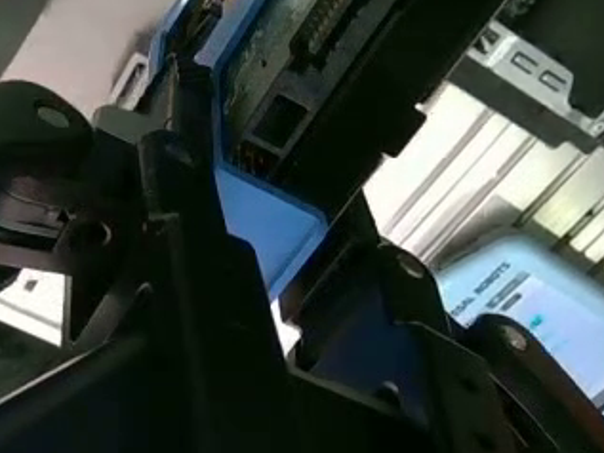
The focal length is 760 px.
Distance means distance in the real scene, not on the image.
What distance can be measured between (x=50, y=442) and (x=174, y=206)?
38 mm

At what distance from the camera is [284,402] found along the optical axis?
7.6cm

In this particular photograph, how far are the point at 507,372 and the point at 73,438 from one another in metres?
0.07

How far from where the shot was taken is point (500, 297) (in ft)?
1.88

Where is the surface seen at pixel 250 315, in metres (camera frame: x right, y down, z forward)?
(-0.006, 0.010, 0.085)

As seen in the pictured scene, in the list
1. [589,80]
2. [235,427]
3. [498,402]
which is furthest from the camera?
[589,80]

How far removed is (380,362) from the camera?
0.361ft

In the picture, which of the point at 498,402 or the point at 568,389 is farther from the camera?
the point at 568,389

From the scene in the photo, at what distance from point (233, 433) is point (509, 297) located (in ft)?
1.73

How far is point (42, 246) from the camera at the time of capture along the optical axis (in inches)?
4.09

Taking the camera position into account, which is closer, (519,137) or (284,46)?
(284,46)

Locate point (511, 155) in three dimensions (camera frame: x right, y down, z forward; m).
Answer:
(0.144, -0.051, 0.546)

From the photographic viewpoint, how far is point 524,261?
550mm

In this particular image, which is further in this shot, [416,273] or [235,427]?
[416,273]

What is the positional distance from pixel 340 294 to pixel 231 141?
0.03 meters

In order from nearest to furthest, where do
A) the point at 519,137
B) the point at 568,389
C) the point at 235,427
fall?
the point at 235,427 < the point at 568,389 < the point at 519,137

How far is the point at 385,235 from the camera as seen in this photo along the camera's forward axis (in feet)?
1.88

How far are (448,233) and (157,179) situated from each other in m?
0.49

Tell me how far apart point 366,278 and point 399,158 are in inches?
16.53

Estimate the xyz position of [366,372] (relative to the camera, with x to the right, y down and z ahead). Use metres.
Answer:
(0.009, 0.021, 0.112)

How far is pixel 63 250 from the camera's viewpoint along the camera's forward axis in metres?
0.10

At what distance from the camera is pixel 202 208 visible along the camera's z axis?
0.329ft

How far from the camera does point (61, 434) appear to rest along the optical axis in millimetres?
68
